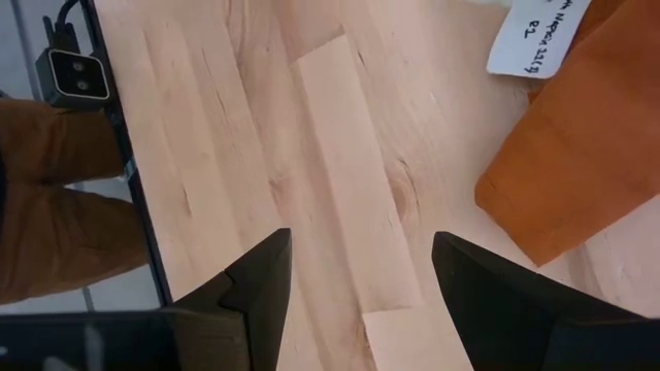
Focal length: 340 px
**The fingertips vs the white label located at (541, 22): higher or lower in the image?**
lower

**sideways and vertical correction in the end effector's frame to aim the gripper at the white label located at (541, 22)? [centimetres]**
right 10 cm / up 8 cm

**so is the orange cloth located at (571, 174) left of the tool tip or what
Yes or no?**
no

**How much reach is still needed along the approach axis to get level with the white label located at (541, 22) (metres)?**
0.09 m

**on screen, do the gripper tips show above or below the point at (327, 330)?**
above

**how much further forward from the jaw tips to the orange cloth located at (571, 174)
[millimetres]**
50 mm

